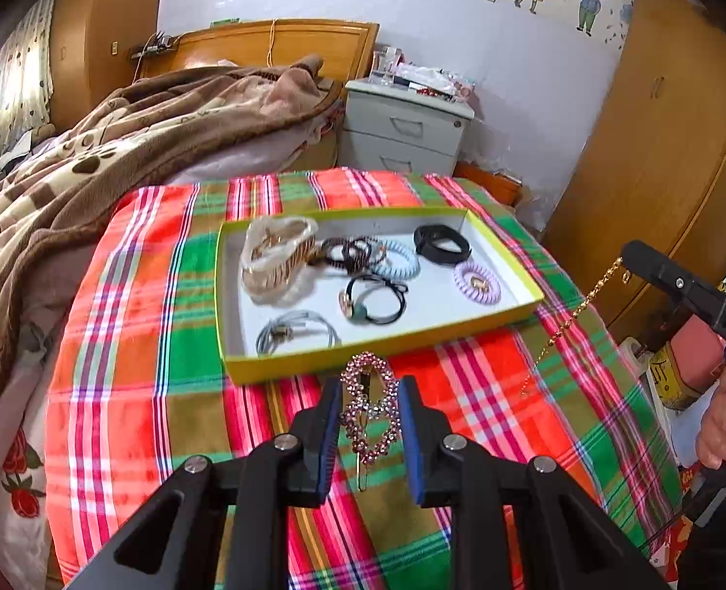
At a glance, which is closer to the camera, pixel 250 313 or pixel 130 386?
pixel 130 386

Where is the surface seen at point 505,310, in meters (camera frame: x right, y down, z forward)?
(0.120, 0.012, 0.232)

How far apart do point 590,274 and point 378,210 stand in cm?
101.0

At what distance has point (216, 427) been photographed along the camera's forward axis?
0.162 m

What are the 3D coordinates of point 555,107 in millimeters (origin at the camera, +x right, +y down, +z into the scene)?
(860, -866, 951)

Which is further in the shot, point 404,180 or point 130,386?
point 404,180

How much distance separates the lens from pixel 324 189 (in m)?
0.361

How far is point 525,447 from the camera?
7.18 inches

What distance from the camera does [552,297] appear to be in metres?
0.309

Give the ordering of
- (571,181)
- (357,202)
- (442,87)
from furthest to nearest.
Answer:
(571,181) > (442,87) > (357,202)

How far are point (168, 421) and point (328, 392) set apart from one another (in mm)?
134

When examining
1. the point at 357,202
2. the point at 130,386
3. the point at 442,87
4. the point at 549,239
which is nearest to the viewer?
the point at 130,386

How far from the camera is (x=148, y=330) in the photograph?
0.647ft

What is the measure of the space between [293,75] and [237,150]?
1.453 ft

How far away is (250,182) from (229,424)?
32.0cm

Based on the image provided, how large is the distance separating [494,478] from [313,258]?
0.237m

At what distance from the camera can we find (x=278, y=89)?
2.358ft

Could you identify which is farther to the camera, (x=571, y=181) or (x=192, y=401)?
(x=571, y=181)

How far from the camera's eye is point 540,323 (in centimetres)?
27.5

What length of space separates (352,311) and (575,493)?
19.6 centimetres

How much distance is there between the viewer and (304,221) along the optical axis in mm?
267

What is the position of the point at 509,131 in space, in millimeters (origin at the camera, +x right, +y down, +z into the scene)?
(664, -754, 1106)

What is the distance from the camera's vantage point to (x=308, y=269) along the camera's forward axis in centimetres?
27.0
